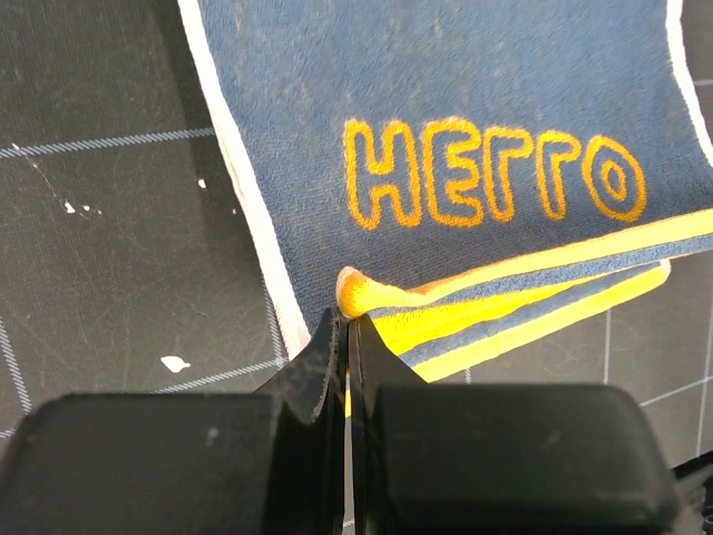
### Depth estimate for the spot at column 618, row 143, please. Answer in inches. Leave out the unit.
9.7

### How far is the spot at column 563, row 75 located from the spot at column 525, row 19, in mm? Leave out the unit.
36

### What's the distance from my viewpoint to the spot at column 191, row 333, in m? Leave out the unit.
0.194

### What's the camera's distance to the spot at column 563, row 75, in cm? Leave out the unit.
23.0

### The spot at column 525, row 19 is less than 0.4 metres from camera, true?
yep

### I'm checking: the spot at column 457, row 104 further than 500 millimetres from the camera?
nope

